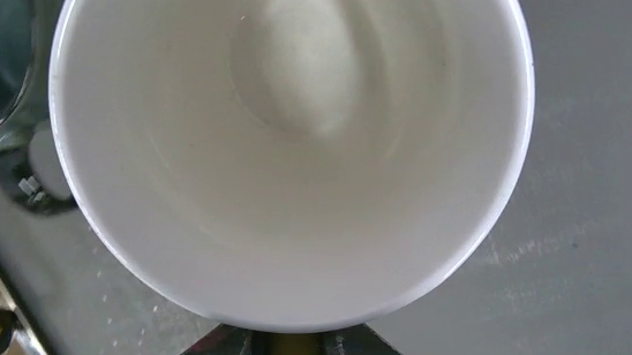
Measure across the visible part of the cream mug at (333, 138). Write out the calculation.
Actual span ≈ 8.9 cm
Edge pixels: (55, 138), (528, 138)
Span in pixels = 528 - 55 = 473 px
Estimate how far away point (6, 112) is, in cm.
14.8
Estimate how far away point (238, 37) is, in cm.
13.5
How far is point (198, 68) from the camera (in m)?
0.121
